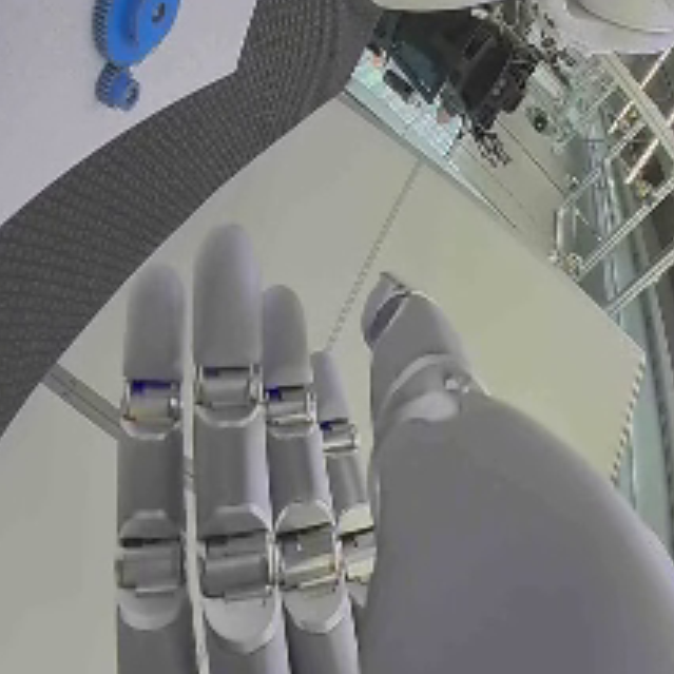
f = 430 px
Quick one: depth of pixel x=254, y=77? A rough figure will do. approximately 38 centimeters
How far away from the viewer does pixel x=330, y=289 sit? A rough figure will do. approximately 114 centimeters
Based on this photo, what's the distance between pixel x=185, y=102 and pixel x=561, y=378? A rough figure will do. approximately 113 centimeters
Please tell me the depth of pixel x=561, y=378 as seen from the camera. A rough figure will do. approximately 112 centimeters
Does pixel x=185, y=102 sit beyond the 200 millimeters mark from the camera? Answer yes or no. yes
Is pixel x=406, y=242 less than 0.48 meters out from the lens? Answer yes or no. no
